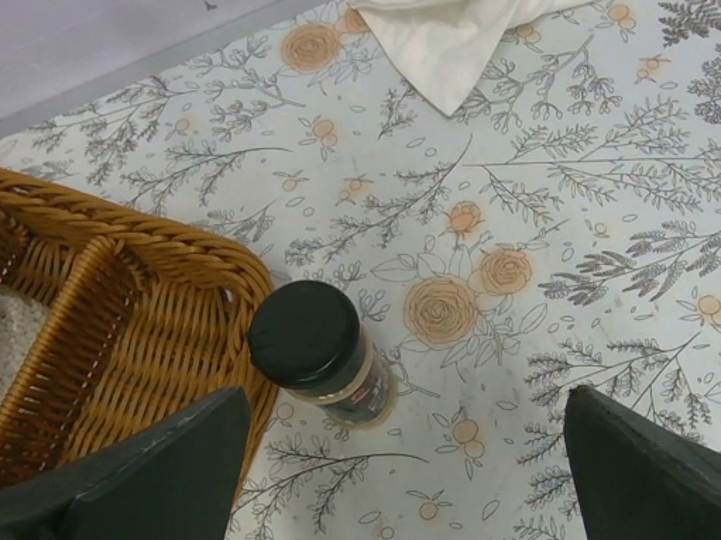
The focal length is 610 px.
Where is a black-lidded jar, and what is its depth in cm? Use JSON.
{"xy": [315, 357], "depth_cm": 21.5}
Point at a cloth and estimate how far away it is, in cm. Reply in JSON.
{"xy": [439, 21], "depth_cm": 36.8}
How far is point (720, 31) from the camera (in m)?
0.358
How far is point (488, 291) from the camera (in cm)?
32.5
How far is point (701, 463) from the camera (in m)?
0.093
